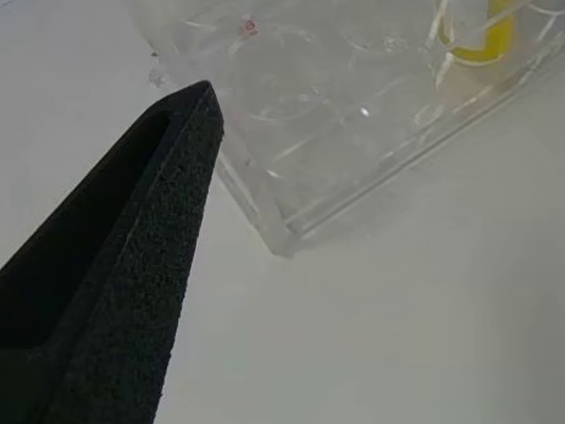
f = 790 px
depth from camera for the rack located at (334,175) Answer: about 0.293 m
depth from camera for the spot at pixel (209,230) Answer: about 0.294 m
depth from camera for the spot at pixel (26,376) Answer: about 0.079 m
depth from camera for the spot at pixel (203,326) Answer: about 0.284 m
